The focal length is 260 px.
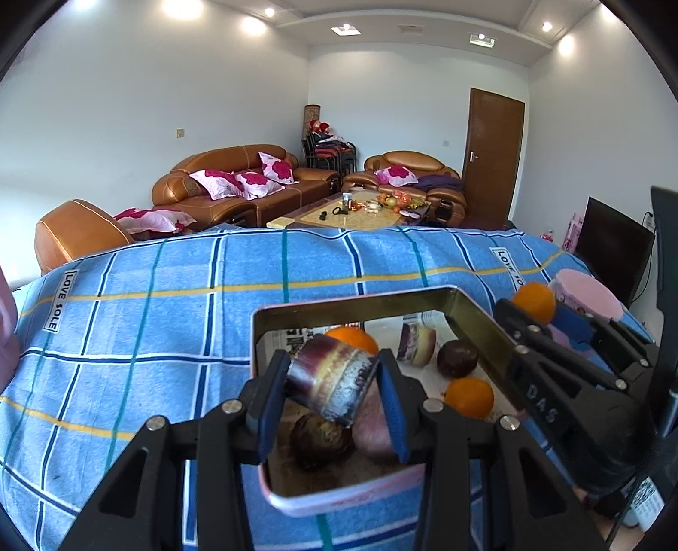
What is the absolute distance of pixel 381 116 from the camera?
138.17 inches

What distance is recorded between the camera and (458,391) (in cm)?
15.8

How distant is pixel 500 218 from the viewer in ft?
11.601

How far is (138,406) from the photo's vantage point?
144 mm

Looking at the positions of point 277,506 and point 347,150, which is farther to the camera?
point 347,150

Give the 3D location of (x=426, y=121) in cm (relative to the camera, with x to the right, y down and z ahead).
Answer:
(132.6, -234.3, 332.4)

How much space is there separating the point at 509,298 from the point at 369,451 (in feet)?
0.878

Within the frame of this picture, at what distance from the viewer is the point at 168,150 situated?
1881 mm

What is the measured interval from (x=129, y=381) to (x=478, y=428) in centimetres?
25.1

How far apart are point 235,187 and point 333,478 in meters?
2.230

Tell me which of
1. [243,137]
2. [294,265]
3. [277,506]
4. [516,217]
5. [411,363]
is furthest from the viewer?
[516,217]

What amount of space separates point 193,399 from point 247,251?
6.61 inches

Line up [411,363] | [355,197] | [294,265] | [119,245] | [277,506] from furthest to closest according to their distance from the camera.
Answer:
1. [355,197]
2. [119,245]
3. [294,265]
4. [411,363]
5. [277,506]

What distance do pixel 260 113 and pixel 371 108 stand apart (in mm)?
1721

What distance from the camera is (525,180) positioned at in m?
3.020

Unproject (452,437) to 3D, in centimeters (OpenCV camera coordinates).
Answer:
(3.3, 4.5, 5.9)

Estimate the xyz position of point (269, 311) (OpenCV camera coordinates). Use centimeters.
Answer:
(-5.6, 2.9, 20.3)

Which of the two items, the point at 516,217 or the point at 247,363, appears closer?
the point at 247,363

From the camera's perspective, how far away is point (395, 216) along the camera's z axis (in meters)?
1.674

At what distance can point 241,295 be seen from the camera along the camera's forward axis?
0.250 metres

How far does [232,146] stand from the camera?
2.624 meters

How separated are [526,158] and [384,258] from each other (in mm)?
4226

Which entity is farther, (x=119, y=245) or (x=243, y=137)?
(x=243, y=137)
